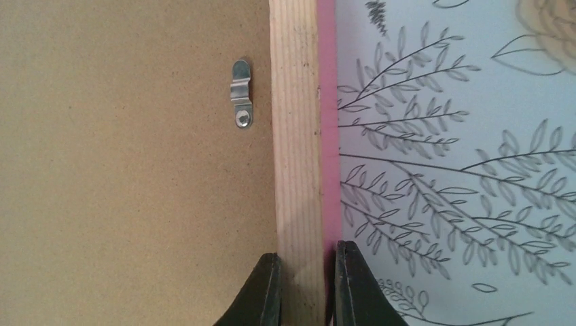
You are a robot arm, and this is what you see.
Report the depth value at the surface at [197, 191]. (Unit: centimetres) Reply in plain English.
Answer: The depth of the surface at [197, 191] is 12.3 cm.
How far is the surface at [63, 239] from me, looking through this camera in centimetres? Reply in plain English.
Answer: The surface at [63, 239] has a depth from the camera of 16.1 cm.
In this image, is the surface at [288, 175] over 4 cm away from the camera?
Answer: yes
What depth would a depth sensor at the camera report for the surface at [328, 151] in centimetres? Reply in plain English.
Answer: The picture puts the surface at [328, 151] at a depth of 9.4 cm.
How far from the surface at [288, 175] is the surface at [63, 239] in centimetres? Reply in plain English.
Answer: Measured in 3D, the distance from the surface at [63, 239] to the surface at [288, 175] is 14.9 cm.
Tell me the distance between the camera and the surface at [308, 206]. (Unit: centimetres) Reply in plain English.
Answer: From the look of it, the surface at [308, 206] is 8.8 cm from the camera.
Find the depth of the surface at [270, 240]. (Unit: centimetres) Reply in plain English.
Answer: The picture puts the surface at [270, 240] at a depth of 10.8 cm.
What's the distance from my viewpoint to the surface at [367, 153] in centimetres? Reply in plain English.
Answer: The surface at [367, 153] has a depth from the camera of 9.7 cm.
